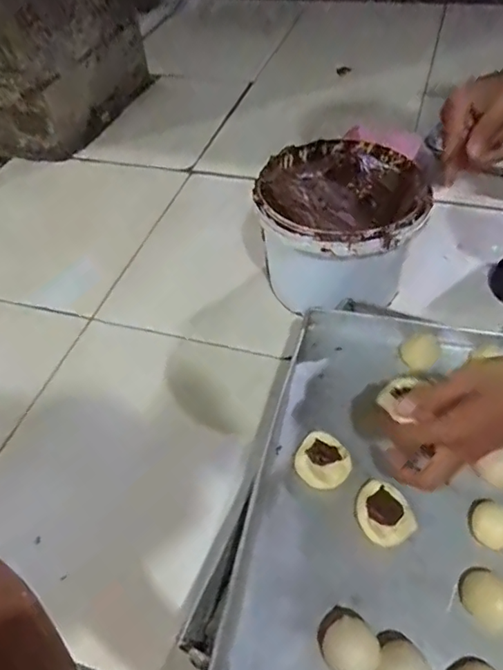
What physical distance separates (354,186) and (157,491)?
0.473m

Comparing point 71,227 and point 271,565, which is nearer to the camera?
point 271,565

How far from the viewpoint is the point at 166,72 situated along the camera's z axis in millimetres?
1299

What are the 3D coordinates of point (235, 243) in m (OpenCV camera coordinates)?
(-0.026, -0.147, 0.853)

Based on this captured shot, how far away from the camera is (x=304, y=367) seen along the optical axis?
624 millimetres

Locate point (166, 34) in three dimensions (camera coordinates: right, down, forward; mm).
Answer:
(-241, -854, 1516)

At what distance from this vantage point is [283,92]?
120.2 cm

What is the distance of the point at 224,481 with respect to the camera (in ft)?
2.001

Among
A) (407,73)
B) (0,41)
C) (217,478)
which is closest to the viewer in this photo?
(217,478)

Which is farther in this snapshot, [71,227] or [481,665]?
[71,227]

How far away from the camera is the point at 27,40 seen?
3.317ft

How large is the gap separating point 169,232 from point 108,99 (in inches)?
18.78

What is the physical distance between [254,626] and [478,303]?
22.18 inches

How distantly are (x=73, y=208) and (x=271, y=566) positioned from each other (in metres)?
0.858

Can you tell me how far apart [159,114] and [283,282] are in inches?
27.24

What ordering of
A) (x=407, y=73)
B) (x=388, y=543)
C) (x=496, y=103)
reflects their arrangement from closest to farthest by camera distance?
(x=388, y=543) → (x=496, y=103) → (x=407, y=73)

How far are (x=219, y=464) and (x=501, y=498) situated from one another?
29.7 centimetres

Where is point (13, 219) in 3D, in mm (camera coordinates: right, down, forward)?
(-462, -223, 1034)

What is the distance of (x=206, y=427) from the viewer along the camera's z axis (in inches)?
25.09

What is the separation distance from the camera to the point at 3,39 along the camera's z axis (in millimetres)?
988

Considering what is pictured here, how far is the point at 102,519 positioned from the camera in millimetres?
597

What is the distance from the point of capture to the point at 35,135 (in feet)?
3.643

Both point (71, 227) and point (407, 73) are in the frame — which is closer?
point (71, 227)
